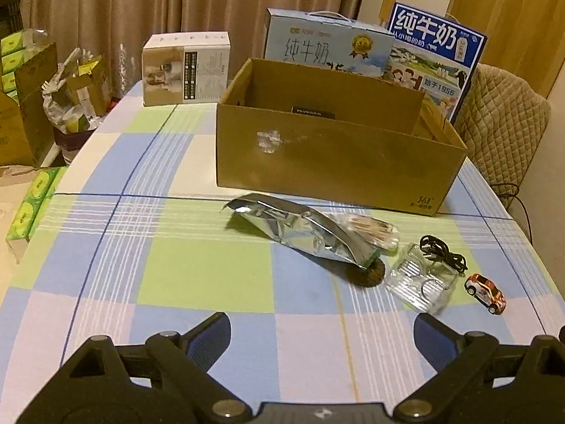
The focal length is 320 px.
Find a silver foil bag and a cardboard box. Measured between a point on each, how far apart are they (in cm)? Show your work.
Silver foil bag: pixel (296, 225), depth ≈ 35.4 cm
Cardboard box: pixel (374, 145), depth ≈ 38.1 cm
Offset across the image ≈ 13.9 cm
Depth offset = 38.1 − 35.4 = 2.7 cm
Straight-line distance = √(offset across the image² + depth offset²) = √(13.9² + 2.7²) = 14.2 cm
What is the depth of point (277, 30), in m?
0.518
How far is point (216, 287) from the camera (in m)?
0.320
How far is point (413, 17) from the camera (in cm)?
56.9
